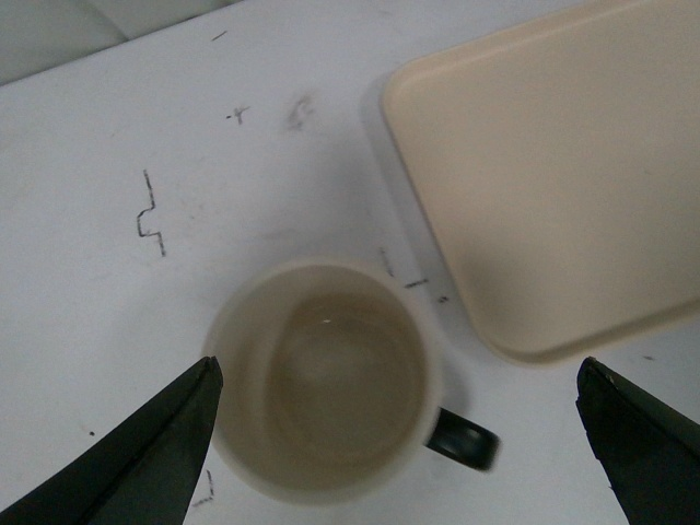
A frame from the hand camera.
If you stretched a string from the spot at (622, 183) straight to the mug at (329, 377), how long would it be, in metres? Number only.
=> 0.213
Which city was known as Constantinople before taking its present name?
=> The city once known as Constantinople is Istanbul.
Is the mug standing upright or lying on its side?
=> Standing upright
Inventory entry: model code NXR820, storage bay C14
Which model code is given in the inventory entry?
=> NXR820
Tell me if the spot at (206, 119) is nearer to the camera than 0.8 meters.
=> Yes.
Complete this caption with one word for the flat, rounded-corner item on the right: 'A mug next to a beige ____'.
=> Tray
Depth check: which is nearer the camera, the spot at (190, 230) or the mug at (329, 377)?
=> mug at (329, 377)
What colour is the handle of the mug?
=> Black
